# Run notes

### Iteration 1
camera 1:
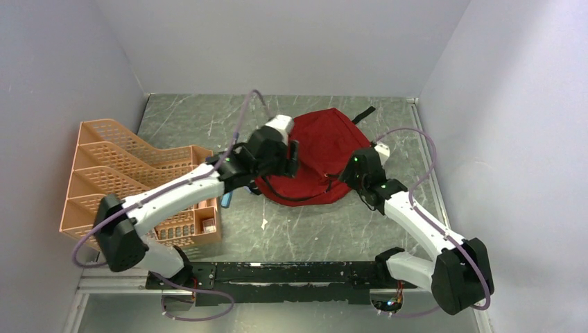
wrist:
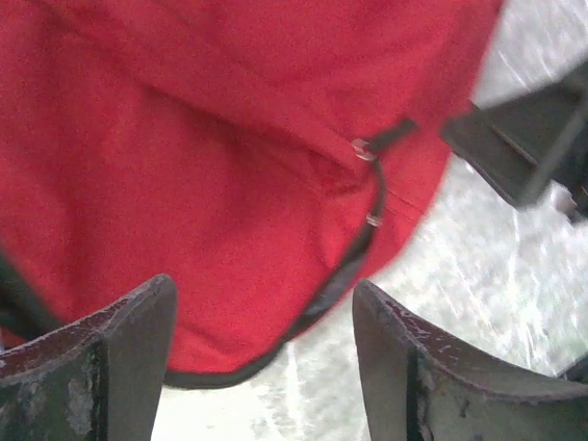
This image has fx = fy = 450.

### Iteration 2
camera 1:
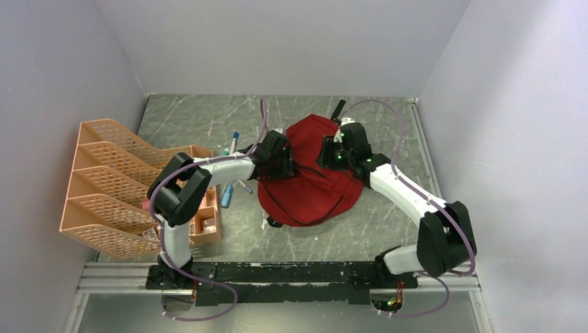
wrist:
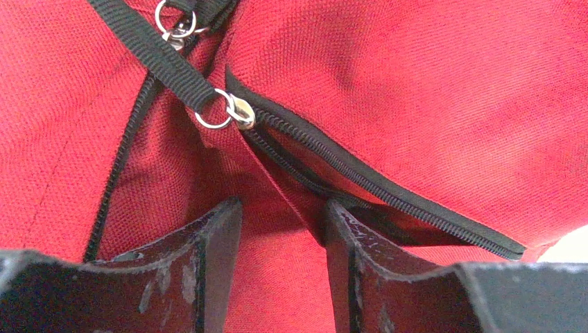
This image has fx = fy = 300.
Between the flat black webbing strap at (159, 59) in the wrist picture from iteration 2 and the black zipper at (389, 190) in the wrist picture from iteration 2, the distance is nine centimetres.
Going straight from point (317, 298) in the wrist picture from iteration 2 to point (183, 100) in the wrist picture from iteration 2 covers twelve centimetres.
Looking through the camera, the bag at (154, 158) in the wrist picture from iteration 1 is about thirty-one centimetres away.
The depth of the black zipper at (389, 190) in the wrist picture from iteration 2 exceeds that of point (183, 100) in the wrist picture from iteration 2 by three centimetres.
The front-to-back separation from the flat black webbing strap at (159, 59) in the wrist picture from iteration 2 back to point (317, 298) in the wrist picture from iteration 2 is seven centimetres.
